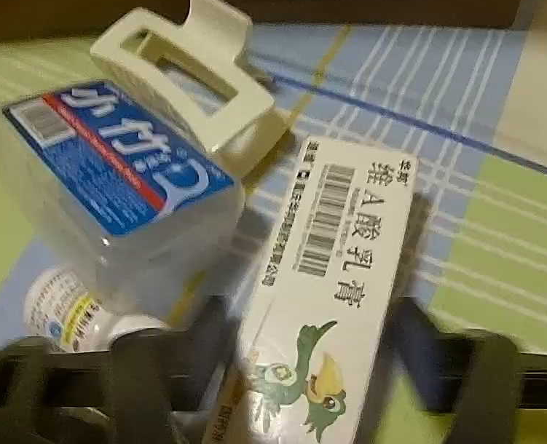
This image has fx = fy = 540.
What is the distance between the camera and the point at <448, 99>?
201 millimeters
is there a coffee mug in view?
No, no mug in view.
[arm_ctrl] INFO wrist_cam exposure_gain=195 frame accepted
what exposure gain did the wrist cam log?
The logged exposure gain is 195.
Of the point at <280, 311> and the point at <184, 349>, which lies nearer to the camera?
the point at <184, 349>
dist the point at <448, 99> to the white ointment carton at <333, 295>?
99 millimeters
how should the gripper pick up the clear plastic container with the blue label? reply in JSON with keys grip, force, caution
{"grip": "pinch across two opposite side walls", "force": "light", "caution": "thin plastic may flex, and other items sit close to it"}
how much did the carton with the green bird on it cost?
I can't tell the price from this photo.
